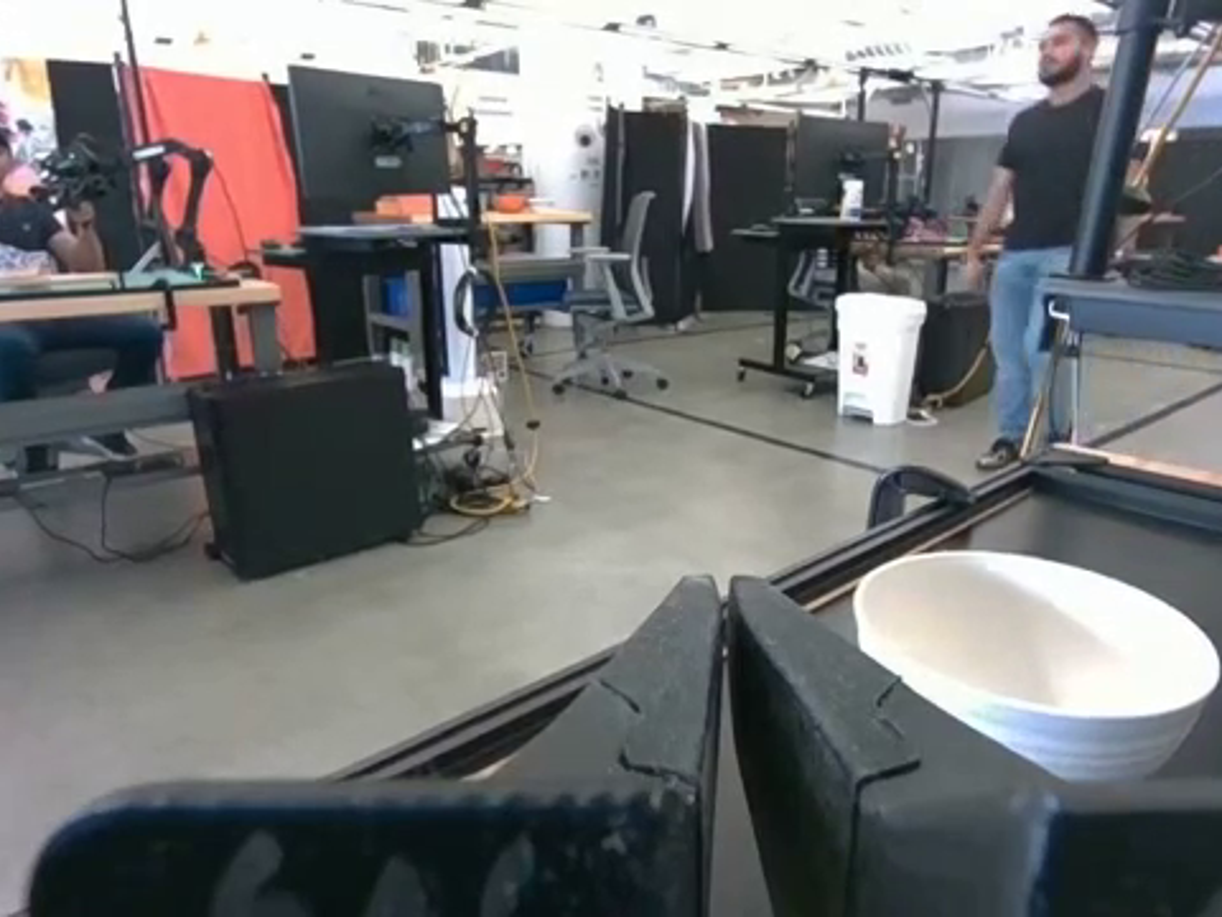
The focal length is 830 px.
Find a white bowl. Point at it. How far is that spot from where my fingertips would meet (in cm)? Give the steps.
Where the fingertips would meet: at (725, 611), depth: about 11.0 cm
White bowl: at (1052, 653), depth: about 40.7 cm
Forward = object depth - fingertip depth = 40.7 - 11.0 = 29.7 cm
Right of the fingertips: about 19.0 cm
Down from the fingertips: about 7.3 cm
Distance = sqrt(forward^2 + right^2 + down^2) = sqrt(29.7^2 + 19.0^2 + 7.3^2) = 36.0 cm
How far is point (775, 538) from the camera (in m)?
2.761
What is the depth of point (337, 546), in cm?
256.4
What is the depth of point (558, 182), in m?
5.953
